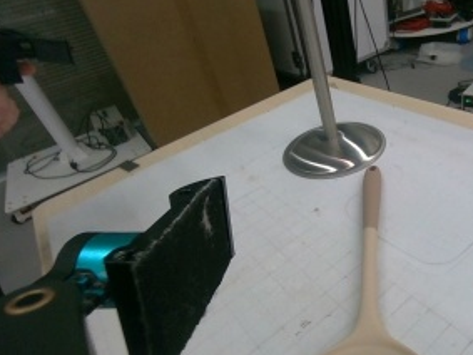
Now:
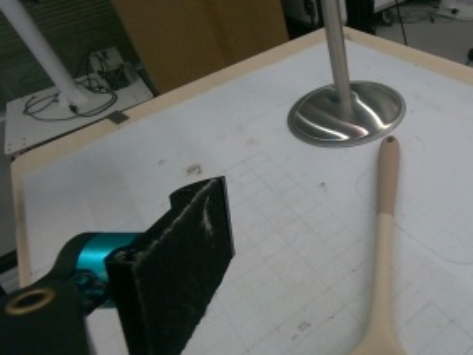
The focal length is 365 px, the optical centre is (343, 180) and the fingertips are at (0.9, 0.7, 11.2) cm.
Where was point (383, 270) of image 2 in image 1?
[369, 274]
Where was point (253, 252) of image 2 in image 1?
[258, 268]
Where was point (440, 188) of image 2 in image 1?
[417, 205]
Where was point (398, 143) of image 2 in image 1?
[380, 171]
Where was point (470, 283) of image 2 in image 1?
[443, 279]
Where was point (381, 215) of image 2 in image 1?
[366, 229]
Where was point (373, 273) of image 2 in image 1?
[362, 277]
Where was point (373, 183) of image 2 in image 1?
[359, 205]
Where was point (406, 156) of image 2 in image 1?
[388, 181]
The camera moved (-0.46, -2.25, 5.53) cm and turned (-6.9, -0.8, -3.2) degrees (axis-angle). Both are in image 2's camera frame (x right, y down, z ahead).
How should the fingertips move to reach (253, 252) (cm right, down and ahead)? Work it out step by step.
Same point in image 1: (258, 268)
Lens distortion: small
Corrected for the turn = (258, 268) rotated by (6.9, 0.8, 3.2) degrees = (262, 218)
Disparity in y = 218 - 252 = -34 px
Pixels from centre = 218 - 180 = 38 px
Depth = (focal length * move down - pixels from centre * move ahead) / disparity = (365 * (-2.25) - 38 * 5.53) / (-34) = (-821.25 - 210.14) / (-34) = -1031.39 / (-34) = 30.3 cm
Right of the camera = (x - centre x) * depth / focal length = (253 - 343) * 30.3 / 365 = -7.5 cm
Down from the camera = (y - centre y) * depth / focal length = (252 - 180) * 30.3 / 365 = 6.0 cm
Offset = (right, down, depth) - fingertips = (-7.5, 6.0, 30.3) - (0.9, 0.7, 11.2) = (-8.4, 5.3, 19.1) cm
Would the fingertips close on that exact spot? no
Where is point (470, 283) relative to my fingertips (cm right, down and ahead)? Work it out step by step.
Same point in image 1: (443, 279)
Lens distortion: small
Corrected for the turn = (443, 279) rotated by (6.9, 0.8, 3.2) degrees = (442, 239)
Disparity in y = 239 - 283 = -44 px
Pixels from centre = 239 - 180 = 59 px
Depth = (focal length * move down - pixels from centre * move ahead) / disparity = (365 * (-2.25) - 59 * 5.53) / (-44) = (-821.25 - 326.27) / (-44) = -1147.52 / (-44) = 26.1 cm
Right of the camera = (x - centre x) * depth / focal length = (470 - 343) * 26.1 / 365 = 9.1 cm
Down from the camera = (y - centre y) * depth / focal length = (283 - 180) * 26.1 / 365 = 7.4 cm
Offset = (right, down, depth) - fingertips = (9.1, 7.4, 26.1) - (0.9, 0.7, 11.2) = (8.2, 6.7, 14.9) cm
Would the fingertips close on that exact spot? no
